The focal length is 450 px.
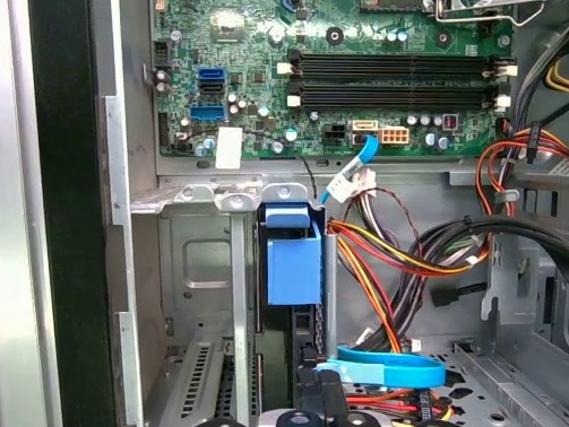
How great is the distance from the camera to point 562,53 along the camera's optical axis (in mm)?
292

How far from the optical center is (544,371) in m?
0.280

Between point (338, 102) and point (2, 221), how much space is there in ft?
0.704

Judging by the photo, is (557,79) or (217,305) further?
(217,305)

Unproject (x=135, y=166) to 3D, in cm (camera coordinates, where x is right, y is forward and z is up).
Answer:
(-8.6, 26.0, 2.7)

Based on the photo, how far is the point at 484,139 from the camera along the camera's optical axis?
31.5 cm

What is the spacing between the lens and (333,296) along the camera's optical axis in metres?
0.188

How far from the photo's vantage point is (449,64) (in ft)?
0.993

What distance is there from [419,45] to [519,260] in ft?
0.520

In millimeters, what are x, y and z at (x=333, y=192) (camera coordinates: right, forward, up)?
(28, 261, 12)

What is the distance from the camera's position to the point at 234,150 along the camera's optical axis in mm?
247

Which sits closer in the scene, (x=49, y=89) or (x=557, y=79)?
(x=49, y=89)

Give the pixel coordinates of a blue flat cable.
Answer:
[384, 367]

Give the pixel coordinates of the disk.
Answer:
[294, 263]

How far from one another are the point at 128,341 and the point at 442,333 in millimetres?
262

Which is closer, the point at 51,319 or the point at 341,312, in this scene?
the point at 51,319

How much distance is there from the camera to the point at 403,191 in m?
0.327

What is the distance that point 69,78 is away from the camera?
0.479 ft

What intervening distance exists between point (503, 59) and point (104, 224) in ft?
0.901
